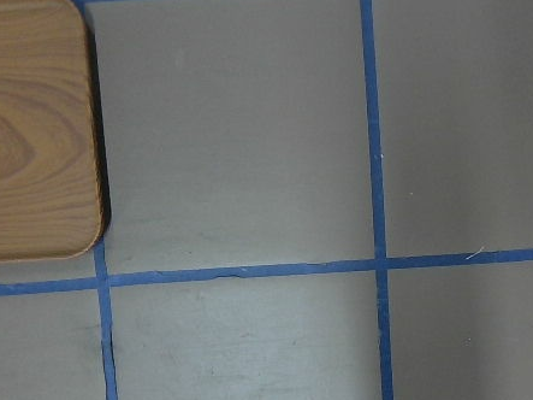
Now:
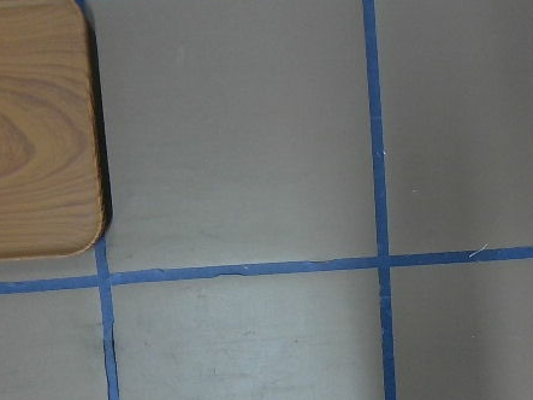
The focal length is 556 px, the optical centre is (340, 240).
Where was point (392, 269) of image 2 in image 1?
[390, 271]
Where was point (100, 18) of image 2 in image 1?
[99, 22]
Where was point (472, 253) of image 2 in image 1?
[469, 256]
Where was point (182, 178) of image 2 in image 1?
[181, 181]
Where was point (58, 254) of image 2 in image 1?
[57, 256]
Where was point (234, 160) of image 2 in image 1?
[232, 163]
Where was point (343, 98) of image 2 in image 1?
[341, 101]
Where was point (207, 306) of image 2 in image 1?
[205, 308]
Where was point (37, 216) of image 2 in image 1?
[37, 218]
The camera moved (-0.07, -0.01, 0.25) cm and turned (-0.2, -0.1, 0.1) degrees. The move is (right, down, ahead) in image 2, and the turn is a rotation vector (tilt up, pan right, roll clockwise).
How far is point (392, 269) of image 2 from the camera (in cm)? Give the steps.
In image 1: (390, 271)
Lens distortion: small
Corrected for the turn = (390, 271) rotated by (0.2, 0.1, -0.1) degrees = (391, 269)
Disparity in x = 391 - 392 = -1 px, too small to triangulate
Depth ≈ 47.8 cm
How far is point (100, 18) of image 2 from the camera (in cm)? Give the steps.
In image 1: (99, 22)
Lens distortion: small
Corrected for the turn = (99, 22) rotated by (0.2, 0.1, -0.1) degrees = (99, 20)
Disparity in y = 20 - 18 = 2 px, too small to triangulate
Depth ≈ 46.3 cm
